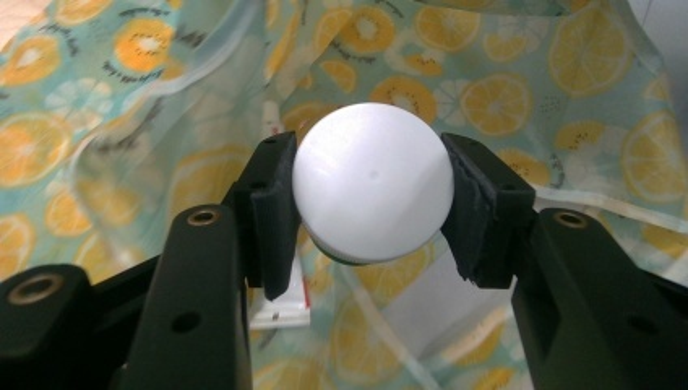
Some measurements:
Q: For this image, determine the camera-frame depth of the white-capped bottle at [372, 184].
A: 78 millimeters from the camera.
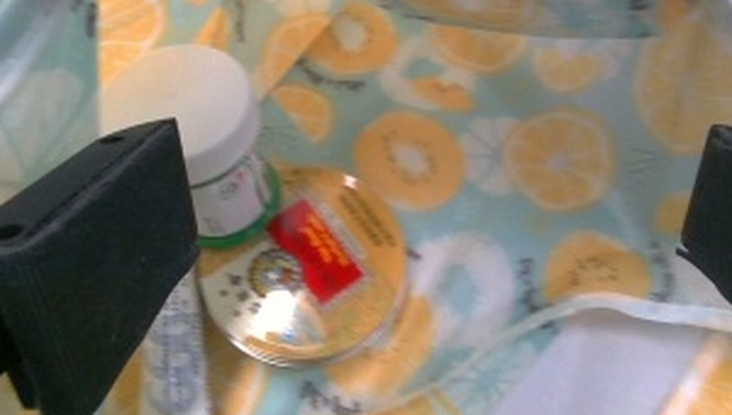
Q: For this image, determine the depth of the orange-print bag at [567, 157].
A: 227 millimeters from the camera.
